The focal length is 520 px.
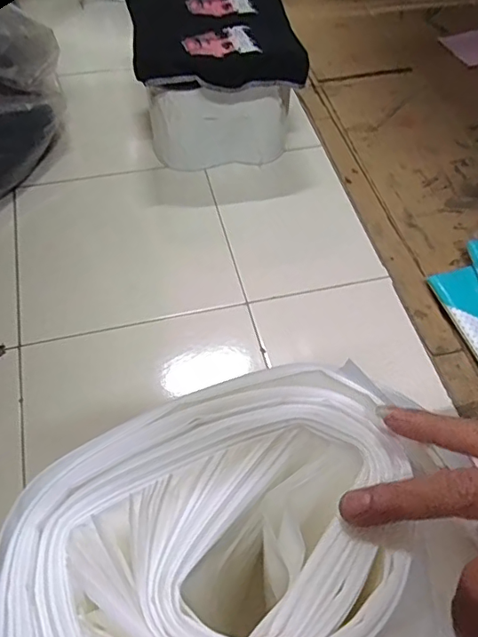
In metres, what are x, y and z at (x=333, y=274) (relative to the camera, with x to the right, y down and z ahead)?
(0.135, -0.063, 0.737)

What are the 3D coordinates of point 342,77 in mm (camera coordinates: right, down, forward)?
(187, -432, 948)

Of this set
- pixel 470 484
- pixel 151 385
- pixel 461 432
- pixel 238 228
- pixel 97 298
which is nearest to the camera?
pixel 470 484

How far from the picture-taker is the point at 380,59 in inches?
38.52

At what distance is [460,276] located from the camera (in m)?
0.693

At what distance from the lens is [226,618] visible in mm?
263

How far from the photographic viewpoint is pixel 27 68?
82.7 cm

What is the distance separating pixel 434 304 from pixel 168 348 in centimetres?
35.9

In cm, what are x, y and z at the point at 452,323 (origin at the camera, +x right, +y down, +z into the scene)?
(27.9, 0.7, 66.9)

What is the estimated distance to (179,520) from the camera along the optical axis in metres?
0.215

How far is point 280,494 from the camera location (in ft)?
0.745

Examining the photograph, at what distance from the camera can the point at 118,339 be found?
2.179 feet

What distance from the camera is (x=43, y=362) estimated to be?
642 millimetres

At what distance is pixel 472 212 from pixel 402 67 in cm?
36.5

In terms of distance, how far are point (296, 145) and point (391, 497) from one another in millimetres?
772

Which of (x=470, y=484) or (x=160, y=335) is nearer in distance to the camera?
(x=470, y=484)

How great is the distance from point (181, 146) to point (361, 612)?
72.8 cm

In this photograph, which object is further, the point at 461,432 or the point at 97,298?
the point at 97,298

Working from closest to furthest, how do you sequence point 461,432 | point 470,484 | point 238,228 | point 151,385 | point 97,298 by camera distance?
point 470,484
point 461,432
point 151,385
point 97,298
point 238,228

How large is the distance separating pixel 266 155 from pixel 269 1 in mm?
218

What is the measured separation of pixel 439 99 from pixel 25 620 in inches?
38.13

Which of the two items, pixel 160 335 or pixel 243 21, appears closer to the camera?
pixel 160 335

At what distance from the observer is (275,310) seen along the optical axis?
27.39 inches
